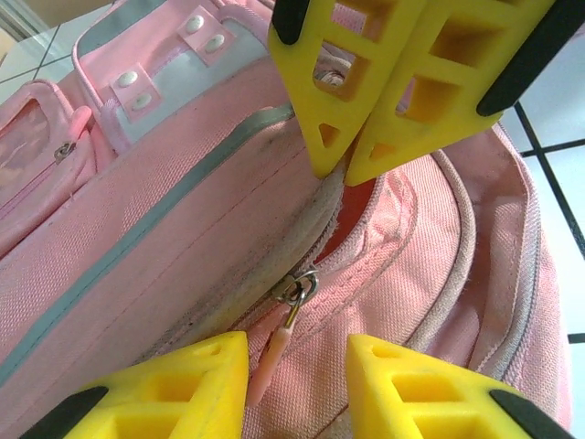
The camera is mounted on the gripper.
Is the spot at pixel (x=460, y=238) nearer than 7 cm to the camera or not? No
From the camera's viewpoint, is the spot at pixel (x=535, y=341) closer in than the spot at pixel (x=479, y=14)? No
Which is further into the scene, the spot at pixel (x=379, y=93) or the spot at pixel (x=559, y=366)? The spot at pixel (x=559, y=366)
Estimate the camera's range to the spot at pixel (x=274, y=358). 10.0 cm
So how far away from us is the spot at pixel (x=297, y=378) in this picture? 10.9 cm
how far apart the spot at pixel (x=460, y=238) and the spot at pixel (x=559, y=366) 4.8 cm
